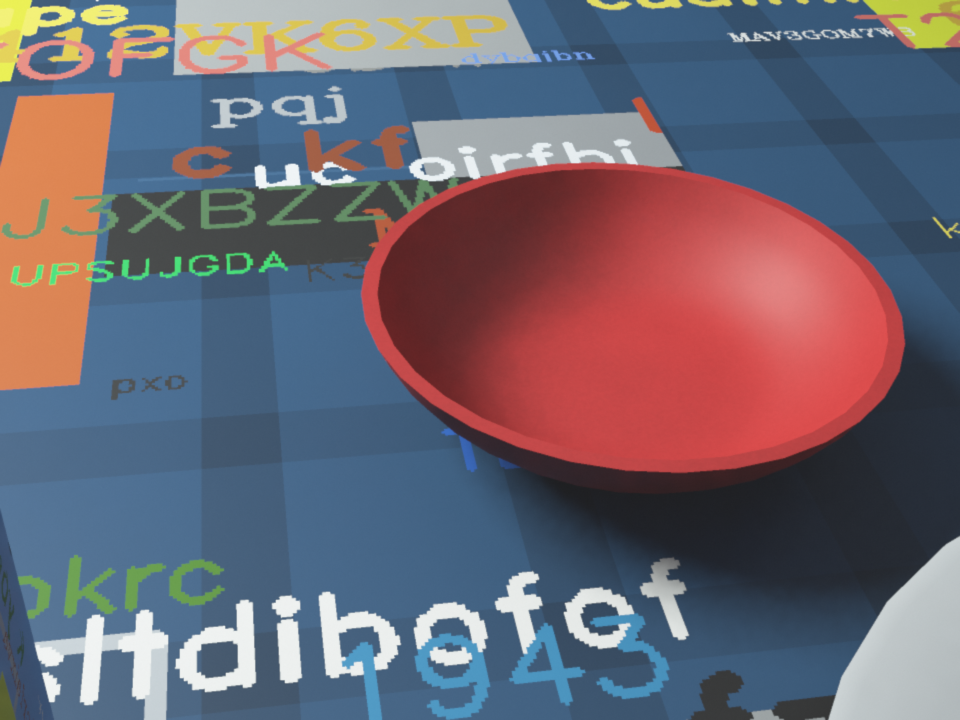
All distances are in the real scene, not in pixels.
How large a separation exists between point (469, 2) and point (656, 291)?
0.581 ft

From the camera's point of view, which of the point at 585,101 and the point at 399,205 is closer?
the point at 399,205

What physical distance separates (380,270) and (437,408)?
0.138 feet

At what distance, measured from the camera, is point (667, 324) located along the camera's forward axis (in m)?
0.27

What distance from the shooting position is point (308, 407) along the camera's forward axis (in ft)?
0.83

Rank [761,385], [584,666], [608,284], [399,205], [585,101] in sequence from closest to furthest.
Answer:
[584,666] < [761,385] < [608,284] < [399,205] < [585,101]

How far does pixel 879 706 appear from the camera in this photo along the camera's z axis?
0.18m

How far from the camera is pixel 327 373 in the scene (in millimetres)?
261

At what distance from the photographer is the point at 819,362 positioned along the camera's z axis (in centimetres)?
25.3

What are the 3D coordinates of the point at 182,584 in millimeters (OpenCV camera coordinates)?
(-49, 37, 214)

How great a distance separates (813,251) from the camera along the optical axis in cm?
26.7

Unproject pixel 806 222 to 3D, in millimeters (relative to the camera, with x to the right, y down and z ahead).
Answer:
(68, -29, 269)

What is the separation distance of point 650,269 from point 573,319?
2.3cm

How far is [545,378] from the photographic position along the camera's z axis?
256 millimetres

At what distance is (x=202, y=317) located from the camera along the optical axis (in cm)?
27.5

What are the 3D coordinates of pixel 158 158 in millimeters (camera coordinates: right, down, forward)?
(-82, -51, 329)

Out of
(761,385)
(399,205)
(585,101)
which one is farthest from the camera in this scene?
(585,101)

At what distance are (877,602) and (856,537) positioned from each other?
0.050ft

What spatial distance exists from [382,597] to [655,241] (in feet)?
0.36

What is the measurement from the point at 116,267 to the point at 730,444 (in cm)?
14.1

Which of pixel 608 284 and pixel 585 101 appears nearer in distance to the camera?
pixel 608 284

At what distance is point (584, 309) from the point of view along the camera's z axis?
0.904ft

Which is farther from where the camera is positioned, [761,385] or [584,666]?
[761,385]
